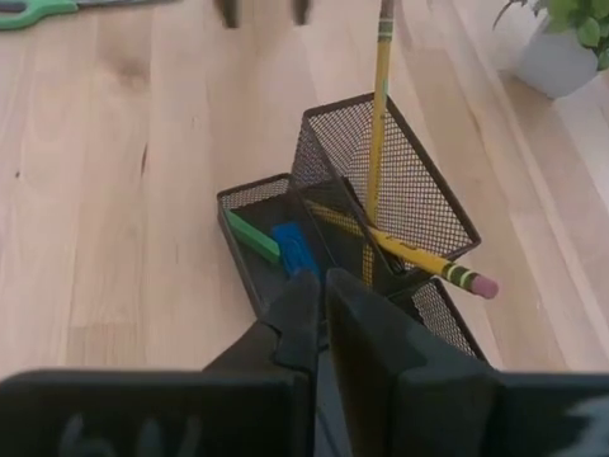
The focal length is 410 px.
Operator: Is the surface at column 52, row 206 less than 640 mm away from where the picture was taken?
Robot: Yep.
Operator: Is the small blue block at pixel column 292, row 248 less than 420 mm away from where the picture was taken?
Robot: Yep.
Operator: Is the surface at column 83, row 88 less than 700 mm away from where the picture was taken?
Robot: Yep.
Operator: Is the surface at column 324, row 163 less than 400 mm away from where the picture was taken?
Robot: Yep.
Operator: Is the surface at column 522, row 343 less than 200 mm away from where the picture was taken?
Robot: Nope.
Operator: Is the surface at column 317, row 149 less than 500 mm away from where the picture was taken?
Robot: Yep.
